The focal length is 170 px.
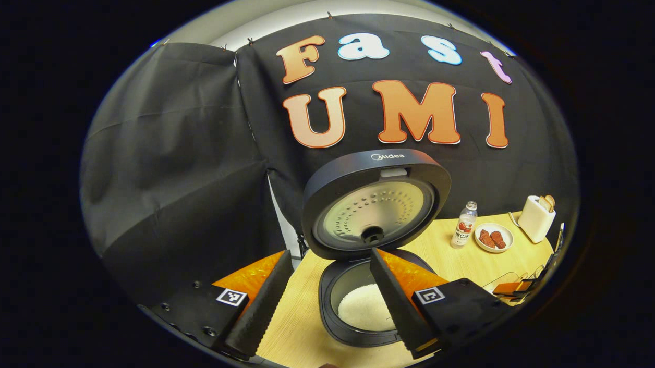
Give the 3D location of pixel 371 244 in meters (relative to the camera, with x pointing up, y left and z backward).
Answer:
(-0.135, -0.086, -0.302)

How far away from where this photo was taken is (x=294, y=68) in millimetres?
685

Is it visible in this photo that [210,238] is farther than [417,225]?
Yes

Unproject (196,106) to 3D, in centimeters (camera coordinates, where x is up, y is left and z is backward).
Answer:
(42.3, 62.1, -52.5)

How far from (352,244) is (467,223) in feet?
1.403

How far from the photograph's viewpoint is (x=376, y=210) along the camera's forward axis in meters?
0.258

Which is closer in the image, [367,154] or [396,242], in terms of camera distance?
[367,154]

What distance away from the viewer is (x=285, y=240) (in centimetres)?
122.8

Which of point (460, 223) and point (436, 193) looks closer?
point (436, 193)

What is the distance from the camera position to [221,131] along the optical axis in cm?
69.2

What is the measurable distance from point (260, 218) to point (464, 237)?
102.7 centimetres

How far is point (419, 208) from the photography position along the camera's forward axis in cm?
25.8

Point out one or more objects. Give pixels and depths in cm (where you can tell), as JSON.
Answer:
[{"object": "bottle", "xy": [464, 232], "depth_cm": 40.9}, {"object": "dark rice cooker", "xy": [358, 333]}, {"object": "plate", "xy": [494, 237]}, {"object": "toaster", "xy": [535, 218]}]

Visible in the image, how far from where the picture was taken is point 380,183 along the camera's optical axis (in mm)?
206

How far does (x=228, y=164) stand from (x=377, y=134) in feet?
2.380

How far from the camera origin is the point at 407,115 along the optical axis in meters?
0.571

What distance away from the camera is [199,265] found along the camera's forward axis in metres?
0.467

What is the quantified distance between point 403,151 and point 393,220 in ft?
0.515
